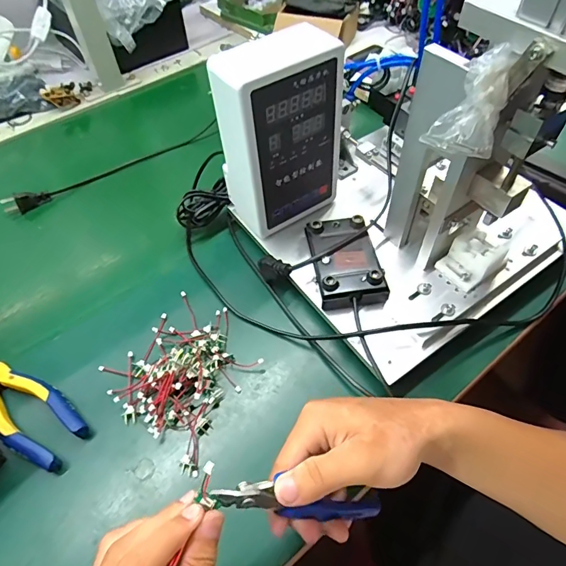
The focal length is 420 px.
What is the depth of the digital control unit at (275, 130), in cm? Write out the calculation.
Edge pixels: (276, 31), (275, 233)
True size ≈ 20.3 cm
Apparent size = √((276 − 275)² + (233 − 31)²) = 202 px
Distance from the camera = focal length × true size / apparent size = 420 × 20.3 / 202 = 42.2 cm
